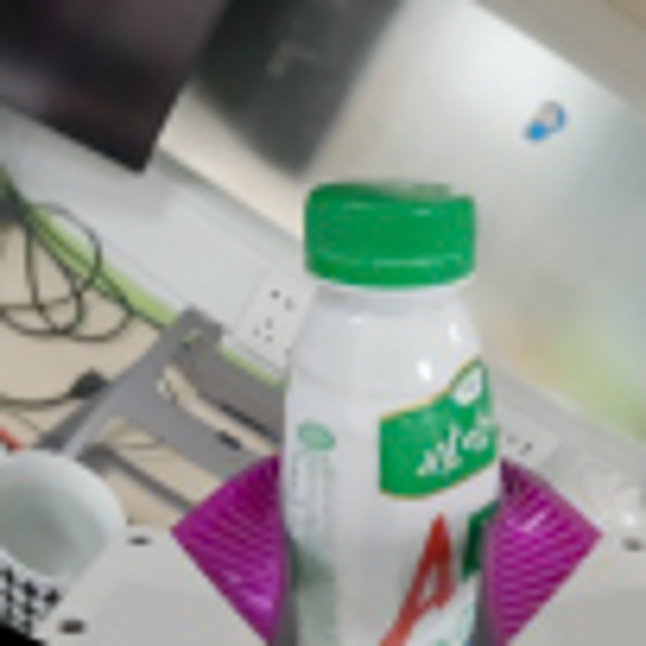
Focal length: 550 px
Q1. closer one? the white cup seen at <47, 528> / the bottle seen at <389, 465>
Tell me briefly.
A1. The bottle, by the look of it.

Q2. I'd like the distance from the camera to the spot at <256, 117>. Tell me briefly.
A2. Roughly 0.475 meters.

Q3. What's the as-the-crow-flies distance from the white cup seen at <47, 528> to the bottle seen at <389, 465>? Tell me briefly.
A3. Around 0.280 meters, point to point.

Q4. The spot at <604, 421> — depth? Tell me briefly.
A4. About 0.510 meters.

Q5. Along the viewing direction, how far away is the spot at <535, 332>? Tell me briefly.
A5. It's roughly 0.492 meters from the lens.

